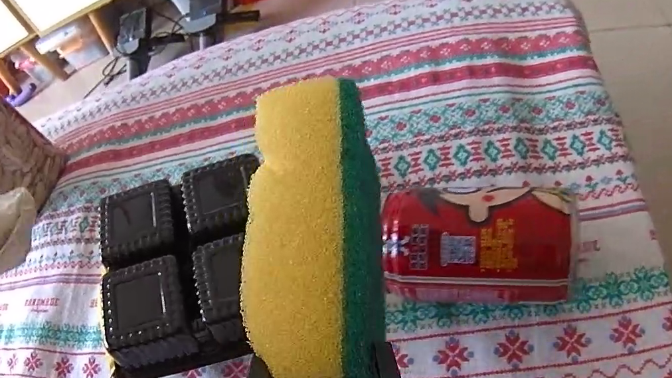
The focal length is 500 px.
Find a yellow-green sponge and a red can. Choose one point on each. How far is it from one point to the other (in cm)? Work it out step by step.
Yellow-green sponge: pixel (313, 300), depth ≈ 9.0 cm
Red can: pixel (490, 243), depth ≈ 19.1 cm
Offset in the image plane ≈ 6.8 cm
Depth offset = 19.1 - 9.0 = 10.1 cm
Distance = √(offset in the image plane² + depth offset²) = √(6.8² + 10.1²) = 12.2 cm
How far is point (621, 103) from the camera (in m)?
0.627
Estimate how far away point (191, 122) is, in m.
0.380
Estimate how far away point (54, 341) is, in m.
0.311
